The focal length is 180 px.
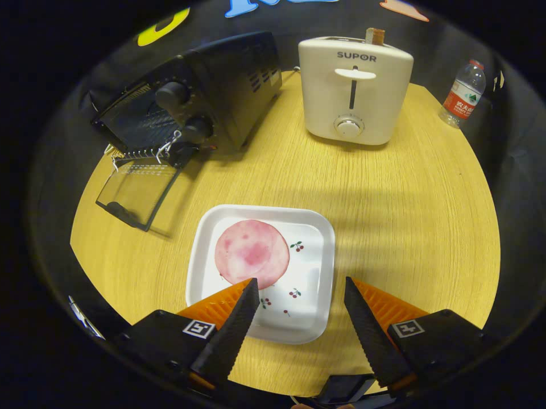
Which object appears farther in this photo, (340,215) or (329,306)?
(340,215)

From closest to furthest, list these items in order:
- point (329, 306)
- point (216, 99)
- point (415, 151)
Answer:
1. point (329, 306)
2. point (216, 99)
3. point (415, 151)

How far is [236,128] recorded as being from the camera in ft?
0.726

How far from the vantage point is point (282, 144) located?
0.862 ft

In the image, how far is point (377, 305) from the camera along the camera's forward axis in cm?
8.2

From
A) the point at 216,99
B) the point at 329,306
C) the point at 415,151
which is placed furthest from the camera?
the point at 415,151

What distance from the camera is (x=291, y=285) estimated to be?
16.4 centimetres

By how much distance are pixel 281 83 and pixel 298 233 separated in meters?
0.361

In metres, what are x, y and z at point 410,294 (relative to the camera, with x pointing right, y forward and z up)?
(0.136, 0.125, -0.109)

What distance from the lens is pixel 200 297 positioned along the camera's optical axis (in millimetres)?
173

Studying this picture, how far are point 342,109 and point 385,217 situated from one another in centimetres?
15.6

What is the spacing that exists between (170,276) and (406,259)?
0.289 meters

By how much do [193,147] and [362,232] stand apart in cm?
26.5

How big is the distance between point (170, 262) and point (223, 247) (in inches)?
3.73

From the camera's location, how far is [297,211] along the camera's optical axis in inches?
7.54

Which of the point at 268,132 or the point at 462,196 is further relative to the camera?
the point at 268,132

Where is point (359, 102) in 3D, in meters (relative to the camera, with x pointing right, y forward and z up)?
(0.091, 0.161, 0.136)

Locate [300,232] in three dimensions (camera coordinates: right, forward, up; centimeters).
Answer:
(2.9, 19.0, -3.4)

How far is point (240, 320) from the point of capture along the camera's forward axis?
0.090 m

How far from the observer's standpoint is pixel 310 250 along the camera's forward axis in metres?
0.178

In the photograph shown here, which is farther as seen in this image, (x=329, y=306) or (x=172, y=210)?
(x=172, y=210)

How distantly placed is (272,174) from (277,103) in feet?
0.733

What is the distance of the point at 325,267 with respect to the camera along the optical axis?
0.533ft
